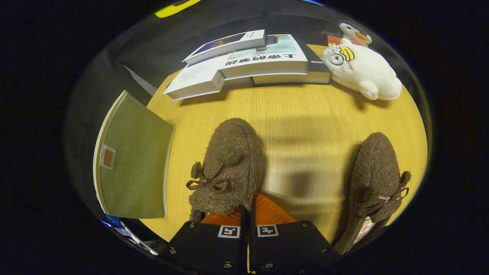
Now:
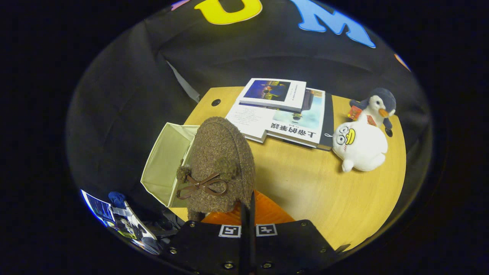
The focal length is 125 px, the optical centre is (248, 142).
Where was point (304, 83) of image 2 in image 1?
[262, 30]
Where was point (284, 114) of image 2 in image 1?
[243, 52]
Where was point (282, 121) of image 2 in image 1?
[242, 56]
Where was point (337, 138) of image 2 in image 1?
[330, 59]
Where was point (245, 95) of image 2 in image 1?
[193, 54]
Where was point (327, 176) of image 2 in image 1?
[348, 118]
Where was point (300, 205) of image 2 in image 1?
[325, 182]
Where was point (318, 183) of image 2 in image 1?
[338, 132]
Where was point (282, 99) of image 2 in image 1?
[237, 40]
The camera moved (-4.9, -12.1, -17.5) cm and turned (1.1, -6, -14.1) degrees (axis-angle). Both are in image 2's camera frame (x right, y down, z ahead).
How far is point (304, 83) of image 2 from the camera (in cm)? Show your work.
In image 1: (262, 30)
Lens distortion: too large to triangulate
Depth by eye ~ 39.9 cm
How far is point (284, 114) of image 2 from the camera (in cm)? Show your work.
In image 1: (243, 52)
Lens distortion: too large to triangulate
Depth by eye ~ 39.1 cm
